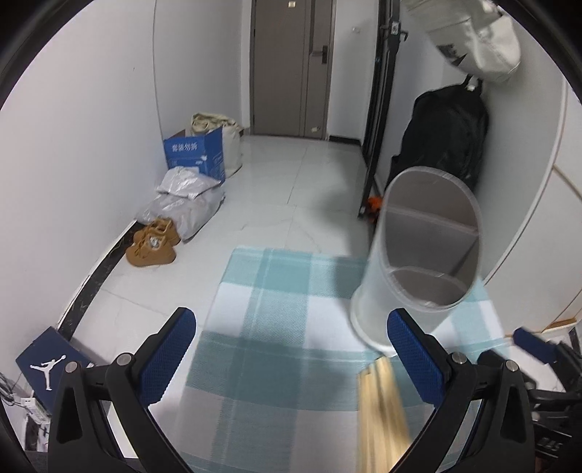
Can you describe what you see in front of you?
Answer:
I see a pale blue and white tabletop with a white and grey rounded object and some thin wooden sticks on it, in a white room with a closed door, a hanging black backpack and some items along the left wall.
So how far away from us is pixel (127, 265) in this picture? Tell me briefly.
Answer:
Close to 82.5 centimeters.
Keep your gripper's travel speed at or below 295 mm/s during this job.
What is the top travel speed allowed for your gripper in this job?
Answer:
The top travel speed allowed is 295 mm/s.
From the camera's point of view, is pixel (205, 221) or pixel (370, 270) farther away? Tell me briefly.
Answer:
The more distant is pixel (205, 221).
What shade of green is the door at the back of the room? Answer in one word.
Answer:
Grey
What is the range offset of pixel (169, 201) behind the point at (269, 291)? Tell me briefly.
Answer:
It's 70.6 centimeters deeper.
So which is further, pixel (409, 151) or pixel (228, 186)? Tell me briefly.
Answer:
Pixel (228, 186) is the farther one.
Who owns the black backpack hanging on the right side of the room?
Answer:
I can't tell from the photo who owns the backpack.
